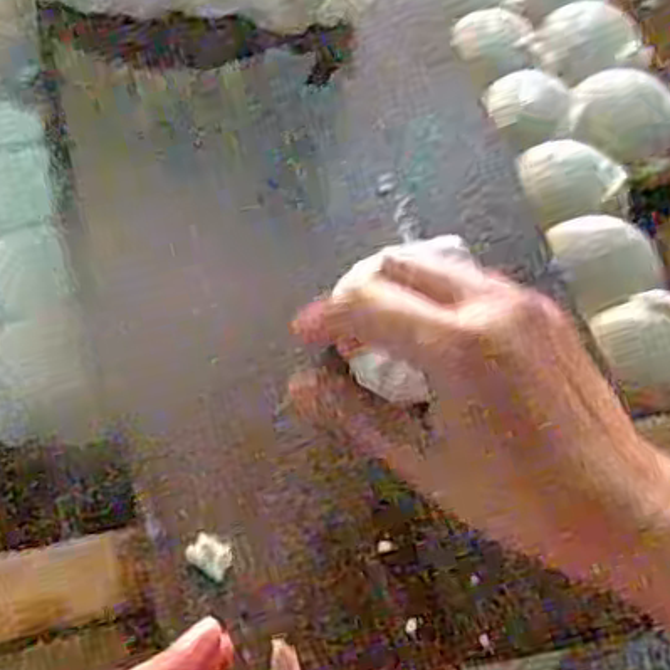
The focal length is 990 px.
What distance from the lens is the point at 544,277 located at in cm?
49.2

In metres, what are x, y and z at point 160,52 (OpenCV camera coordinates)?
(-0.098, -0.155, 0.545)

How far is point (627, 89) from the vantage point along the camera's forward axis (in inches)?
23.49

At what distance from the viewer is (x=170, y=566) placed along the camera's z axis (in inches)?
15.71

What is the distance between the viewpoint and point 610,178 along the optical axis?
0.560 meters

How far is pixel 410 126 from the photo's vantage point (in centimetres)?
53.2

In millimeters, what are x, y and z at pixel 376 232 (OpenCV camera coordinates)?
(20, -50, 501)

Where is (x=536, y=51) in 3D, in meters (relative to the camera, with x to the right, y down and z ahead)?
(0.116, -0.166, 0.604)

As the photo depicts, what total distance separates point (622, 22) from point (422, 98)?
155 millimetres

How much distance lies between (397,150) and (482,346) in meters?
0.230

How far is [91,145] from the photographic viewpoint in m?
0.529

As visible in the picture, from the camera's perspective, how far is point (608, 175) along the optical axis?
0.561 meters

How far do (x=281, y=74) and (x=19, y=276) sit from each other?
17.9cm

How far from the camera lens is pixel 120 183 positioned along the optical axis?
0.519 m

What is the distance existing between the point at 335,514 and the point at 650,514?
5.57 inches

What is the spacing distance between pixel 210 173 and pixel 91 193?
0.210ft

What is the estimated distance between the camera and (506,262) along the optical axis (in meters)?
0.494

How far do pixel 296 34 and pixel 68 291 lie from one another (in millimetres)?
191
